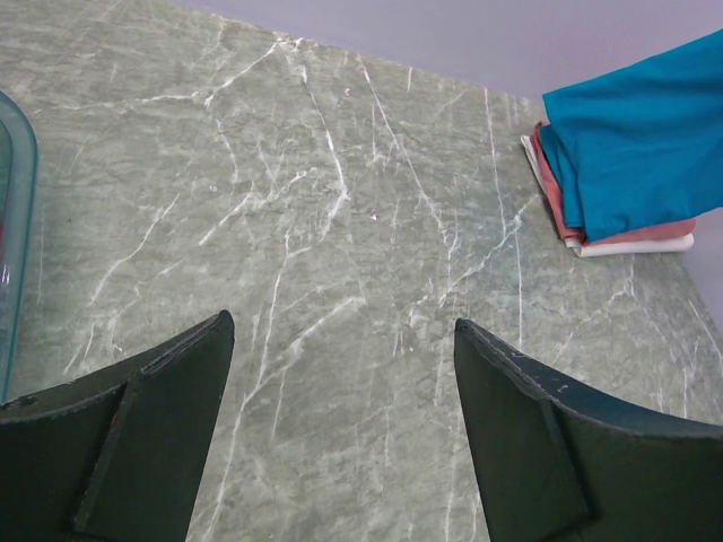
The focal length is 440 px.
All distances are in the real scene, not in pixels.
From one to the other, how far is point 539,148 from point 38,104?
62.8 cm

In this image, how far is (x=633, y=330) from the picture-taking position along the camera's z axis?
617 millimetres

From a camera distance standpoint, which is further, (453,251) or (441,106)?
(441,106)

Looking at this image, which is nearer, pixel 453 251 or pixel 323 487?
pixel 323 487

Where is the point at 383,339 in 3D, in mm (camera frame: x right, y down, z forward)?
(24, 66, 444)

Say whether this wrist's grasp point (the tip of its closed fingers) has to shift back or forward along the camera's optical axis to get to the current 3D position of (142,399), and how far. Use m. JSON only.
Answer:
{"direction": "back", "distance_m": 0.060}

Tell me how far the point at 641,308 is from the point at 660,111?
0.928 feet

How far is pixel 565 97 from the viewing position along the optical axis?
57.1 centimetres

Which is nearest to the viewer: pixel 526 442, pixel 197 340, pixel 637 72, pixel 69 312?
pixel 526 442

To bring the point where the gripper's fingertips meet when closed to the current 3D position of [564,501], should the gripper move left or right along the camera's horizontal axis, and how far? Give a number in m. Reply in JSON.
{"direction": "right", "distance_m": 0.039}

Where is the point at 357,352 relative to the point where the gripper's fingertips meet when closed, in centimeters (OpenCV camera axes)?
(0.4, 5.8, 27.6)

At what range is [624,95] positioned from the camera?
0.535m

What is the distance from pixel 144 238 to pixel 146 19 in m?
0.292

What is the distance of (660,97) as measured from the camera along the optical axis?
51.7 cm

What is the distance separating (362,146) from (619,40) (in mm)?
498

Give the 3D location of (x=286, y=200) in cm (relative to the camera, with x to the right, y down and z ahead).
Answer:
(-7.8, -7.8, 47.1)

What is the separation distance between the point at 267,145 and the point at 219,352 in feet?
1.317

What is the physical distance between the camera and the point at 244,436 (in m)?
0.351

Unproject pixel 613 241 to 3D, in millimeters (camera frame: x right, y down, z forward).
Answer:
(371, -48, 640)

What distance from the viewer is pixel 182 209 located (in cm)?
41.7

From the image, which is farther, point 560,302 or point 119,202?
point 560,302

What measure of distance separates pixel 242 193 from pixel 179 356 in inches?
14.58

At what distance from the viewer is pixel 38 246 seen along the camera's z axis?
1.152ft

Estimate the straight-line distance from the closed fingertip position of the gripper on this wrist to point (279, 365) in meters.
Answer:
0.256

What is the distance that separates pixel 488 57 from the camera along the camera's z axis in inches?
27.54

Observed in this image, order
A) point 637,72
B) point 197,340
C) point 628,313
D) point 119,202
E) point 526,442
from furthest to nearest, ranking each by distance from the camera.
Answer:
point 628,313 → point 637,72 → point 119,202 → point 197,340 → point 526,442

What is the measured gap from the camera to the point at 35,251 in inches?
13.71
